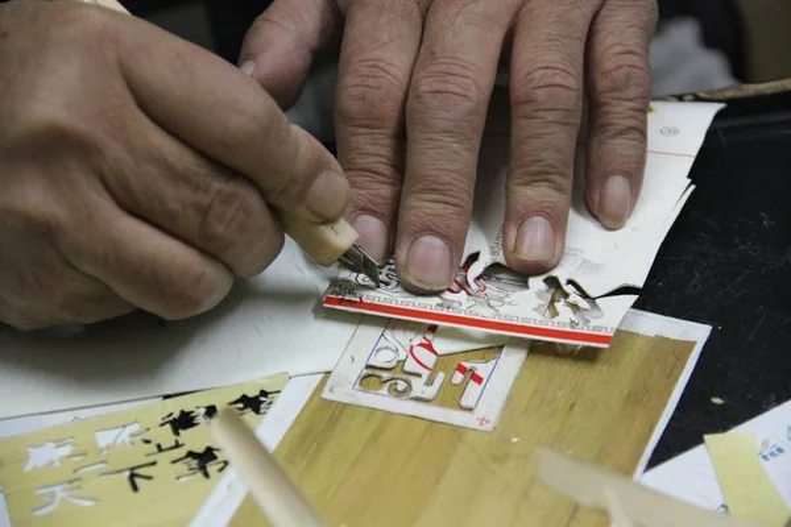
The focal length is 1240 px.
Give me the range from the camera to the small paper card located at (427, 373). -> 0.349m
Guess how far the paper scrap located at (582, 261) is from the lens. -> 0.373m
